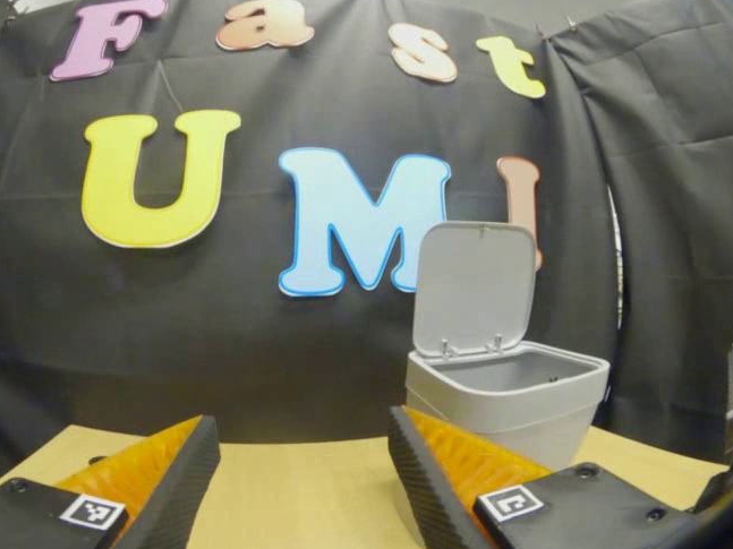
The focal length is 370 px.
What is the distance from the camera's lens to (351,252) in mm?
761

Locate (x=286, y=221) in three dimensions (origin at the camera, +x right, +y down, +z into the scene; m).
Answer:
(-0.166, -0.127, 0.735)

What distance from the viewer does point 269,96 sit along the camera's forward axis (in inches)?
29.07

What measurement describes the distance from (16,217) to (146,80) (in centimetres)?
50.5

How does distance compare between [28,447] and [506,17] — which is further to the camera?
[506,17]

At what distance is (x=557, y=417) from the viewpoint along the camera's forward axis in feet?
1.11

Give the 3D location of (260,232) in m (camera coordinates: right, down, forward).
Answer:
(-0.218, -0.098, 0.717)

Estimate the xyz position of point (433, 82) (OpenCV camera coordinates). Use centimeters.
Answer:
(21.7, -60.7, 88.5)

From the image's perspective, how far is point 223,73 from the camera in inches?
27.91

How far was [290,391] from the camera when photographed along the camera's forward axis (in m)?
0.73

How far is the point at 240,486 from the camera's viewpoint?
0.51 meters

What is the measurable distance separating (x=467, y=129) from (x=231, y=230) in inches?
27.39

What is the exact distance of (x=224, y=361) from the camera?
687 mm

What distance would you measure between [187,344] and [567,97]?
157.3 centimetres

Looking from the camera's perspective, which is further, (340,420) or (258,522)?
(340,420)

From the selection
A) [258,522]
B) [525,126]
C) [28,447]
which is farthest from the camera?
[525,126]

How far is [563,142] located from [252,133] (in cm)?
103.1

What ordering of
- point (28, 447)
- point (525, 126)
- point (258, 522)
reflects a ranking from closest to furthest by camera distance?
point (258, 522) < point (28, 447) < point (525, 126)

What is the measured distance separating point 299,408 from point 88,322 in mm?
507

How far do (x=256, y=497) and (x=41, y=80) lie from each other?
1253 millimetres

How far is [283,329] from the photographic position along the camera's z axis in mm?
726

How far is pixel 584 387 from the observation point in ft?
1.15
